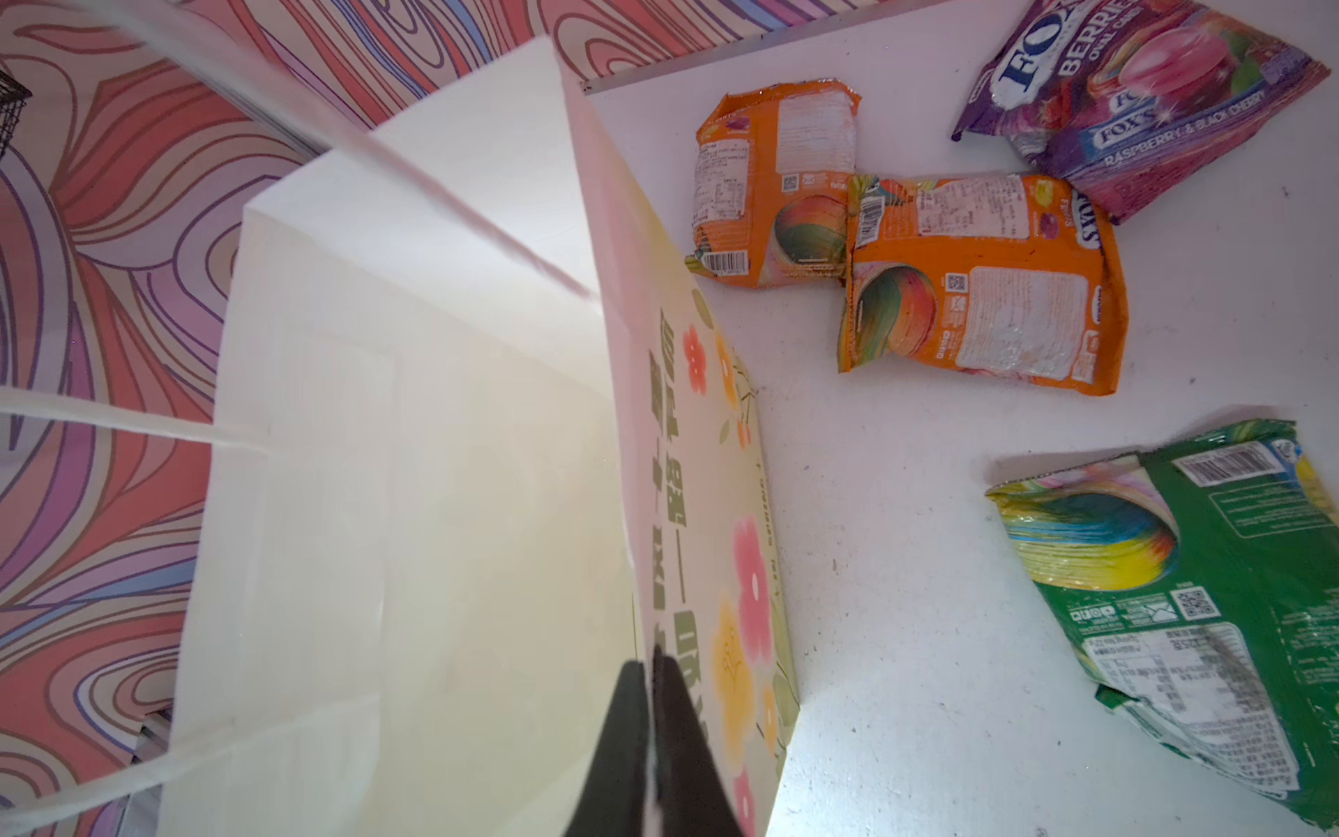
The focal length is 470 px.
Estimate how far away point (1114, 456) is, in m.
0.26
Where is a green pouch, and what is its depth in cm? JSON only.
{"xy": [1178, 547], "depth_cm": 22.1}
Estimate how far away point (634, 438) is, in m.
0.09
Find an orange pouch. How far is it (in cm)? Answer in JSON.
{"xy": [987, 280], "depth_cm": 27.6}
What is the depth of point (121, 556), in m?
0.55
